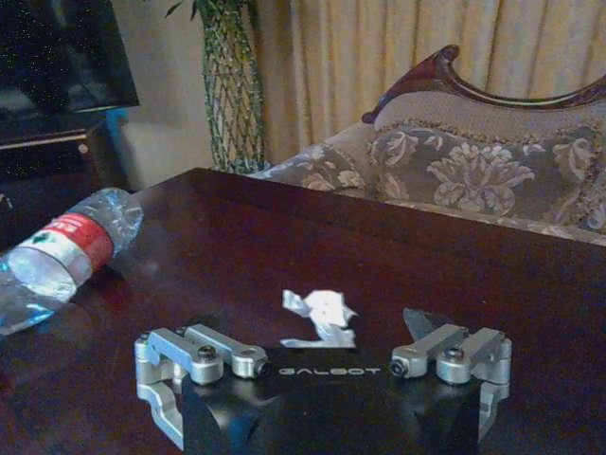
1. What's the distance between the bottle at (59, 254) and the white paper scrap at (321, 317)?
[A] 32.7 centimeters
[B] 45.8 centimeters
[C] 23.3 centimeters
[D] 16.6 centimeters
[C]
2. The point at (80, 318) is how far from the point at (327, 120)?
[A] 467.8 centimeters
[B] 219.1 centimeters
[B]
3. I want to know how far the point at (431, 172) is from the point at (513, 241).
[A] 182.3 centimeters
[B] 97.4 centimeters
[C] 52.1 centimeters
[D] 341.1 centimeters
[B]
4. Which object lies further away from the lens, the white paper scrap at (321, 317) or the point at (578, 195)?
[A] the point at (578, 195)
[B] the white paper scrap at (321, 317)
[A]
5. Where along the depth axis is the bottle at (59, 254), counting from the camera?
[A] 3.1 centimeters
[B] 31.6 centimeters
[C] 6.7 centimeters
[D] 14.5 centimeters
[B]
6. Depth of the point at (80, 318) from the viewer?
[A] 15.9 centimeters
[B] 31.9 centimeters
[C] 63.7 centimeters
[B]
